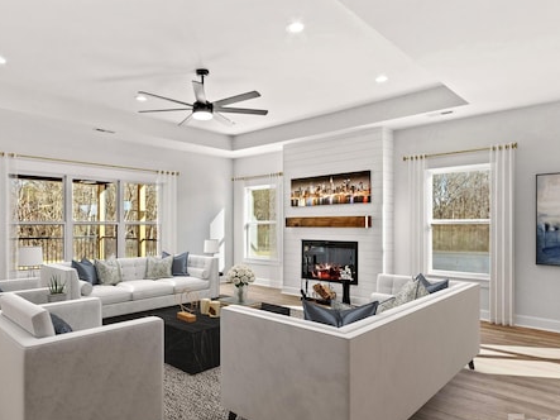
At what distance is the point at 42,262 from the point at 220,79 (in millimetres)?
3626

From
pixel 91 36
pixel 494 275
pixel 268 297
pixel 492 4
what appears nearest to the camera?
pixel 492 4

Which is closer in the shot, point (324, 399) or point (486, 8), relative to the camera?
point (324, 399)

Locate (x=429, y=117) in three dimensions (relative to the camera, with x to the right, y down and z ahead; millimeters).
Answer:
(1886, -1194, 5363)

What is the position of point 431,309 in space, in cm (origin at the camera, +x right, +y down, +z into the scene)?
(94, 63, 261)

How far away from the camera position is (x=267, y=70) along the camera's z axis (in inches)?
166

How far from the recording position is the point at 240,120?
20.8 ft

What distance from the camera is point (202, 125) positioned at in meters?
6.61

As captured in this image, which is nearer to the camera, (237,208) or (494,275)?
(494,275)

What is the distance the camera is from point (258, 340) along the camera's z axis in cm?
217

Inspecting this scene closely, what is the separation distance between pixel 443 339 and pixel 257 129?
5.03m

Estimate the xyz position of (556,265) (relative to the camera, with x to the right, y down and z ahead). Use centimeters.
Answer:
(309, 63, 485)

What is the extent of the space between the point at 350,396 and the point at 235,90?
12.6ft

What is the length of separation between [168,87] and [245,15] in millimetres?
1879

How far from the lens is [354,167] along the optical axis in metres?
6.17

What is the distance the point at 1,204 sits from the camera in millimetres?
4917

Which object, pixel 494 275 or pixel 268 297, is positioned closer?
pixel 494 275

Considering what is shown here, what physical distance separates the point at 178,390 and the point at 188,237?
4.76 meters

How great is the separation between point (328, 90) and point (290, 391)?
3.87 meters

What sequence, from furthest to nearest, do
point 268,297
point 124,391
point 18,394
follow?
point 268,297 → point 124,391 → point 18,394

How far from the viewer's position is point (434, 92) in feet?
16.7

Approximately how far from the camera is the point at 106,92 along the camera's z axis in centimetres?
473

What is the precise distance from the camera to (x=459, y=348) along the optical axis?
10.2 feet
